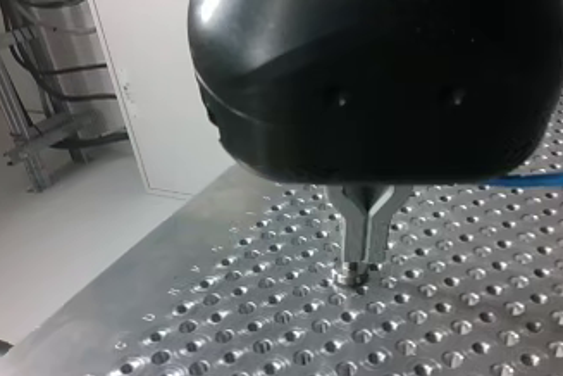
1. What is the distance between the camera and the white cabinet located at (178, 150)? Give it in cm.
167.2
